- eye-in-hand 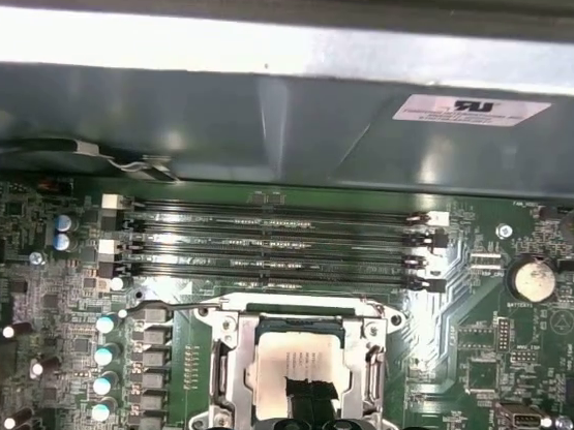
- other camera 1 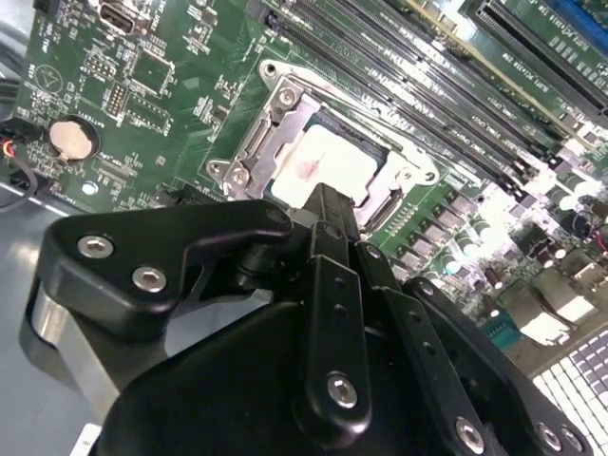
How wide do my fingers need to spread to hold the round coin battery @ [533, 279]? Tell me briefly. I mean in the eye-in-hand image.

roughly 0.9in

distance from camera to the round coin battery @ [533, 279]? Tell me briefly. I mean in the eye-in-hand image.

It's 7.9in away.

